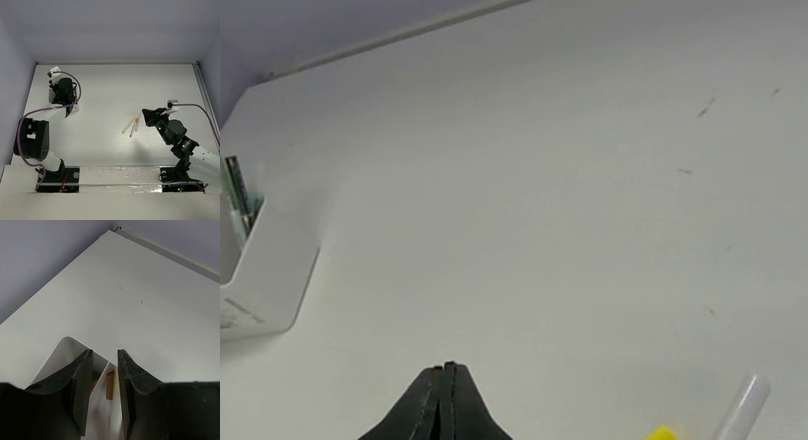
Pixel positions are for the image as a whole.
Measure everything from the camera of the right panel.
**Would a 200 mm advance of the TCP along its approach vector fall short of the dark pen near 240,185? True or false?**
True.

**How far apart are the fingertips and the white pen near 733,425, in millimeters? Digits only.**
207

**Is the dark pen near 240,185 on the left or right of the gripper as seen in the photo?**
left

